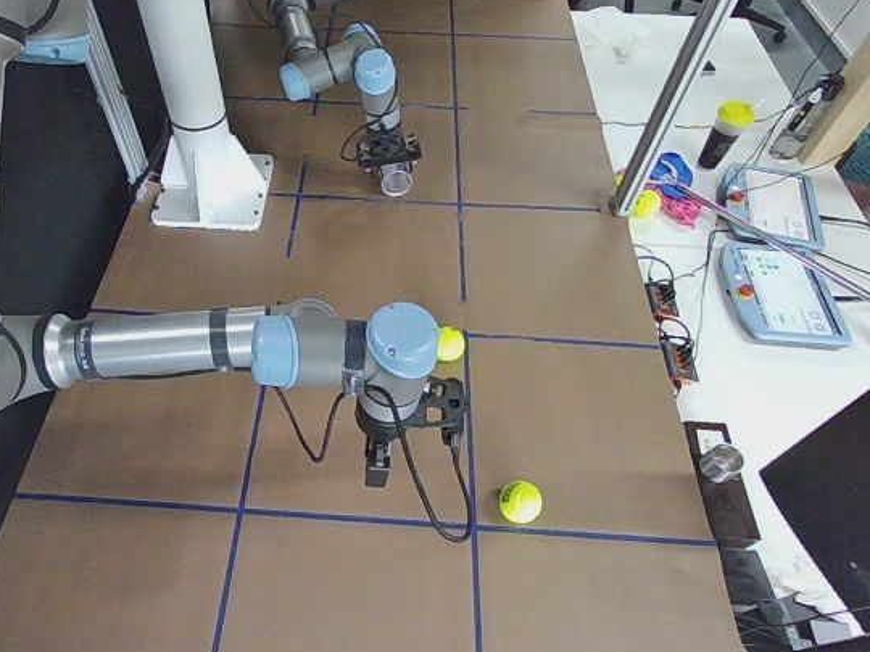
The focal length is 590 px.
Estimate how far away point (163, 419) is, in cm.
112.2
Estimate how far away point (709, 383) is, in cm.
129.0
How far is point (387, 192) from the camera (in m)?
1.477
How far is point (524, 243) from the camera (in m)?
1.389
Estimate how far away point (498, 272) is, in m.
1.336
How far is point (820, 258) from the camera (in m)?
1.485
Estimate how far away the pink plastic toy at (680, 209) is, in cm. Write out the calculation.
Endpoints: (662, 200), (698, 218)
True size: about 10.4 cm
Apparent size = sqrt((698 - 662)^2 + (218 - 200)^2) = 40 px
Distance = focal length * true size / apparent size = 590 * 10.4 / 40 = 153.4 cm
